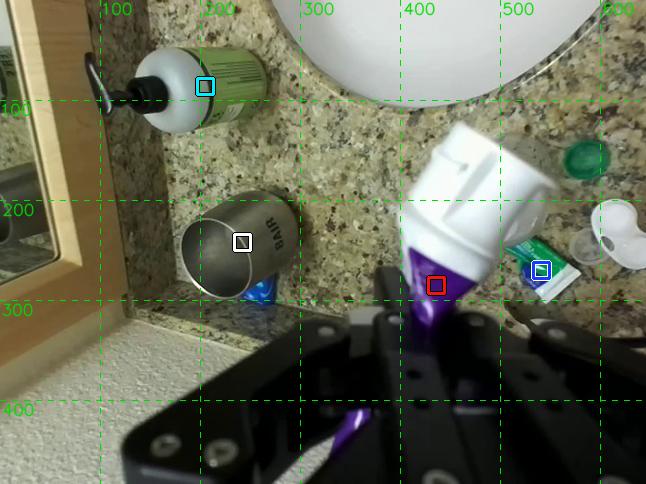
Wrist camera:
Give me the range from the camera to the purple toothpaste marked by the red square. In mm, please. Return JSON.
{"result_mm": 128}
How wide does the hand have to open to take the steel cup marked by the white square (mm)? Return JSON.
{"result_mm": 80}
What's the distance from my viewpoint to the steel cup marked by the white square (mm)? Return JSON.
{"result_mm": 426}
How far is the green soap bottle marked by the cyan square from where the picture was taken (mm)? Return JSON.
{"result_mm": 393}
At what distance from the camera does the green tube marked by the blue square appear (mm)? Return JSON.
{"result_mm": 421}
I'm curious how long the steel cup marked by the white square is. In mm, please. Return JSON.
{"result_mm": 121}
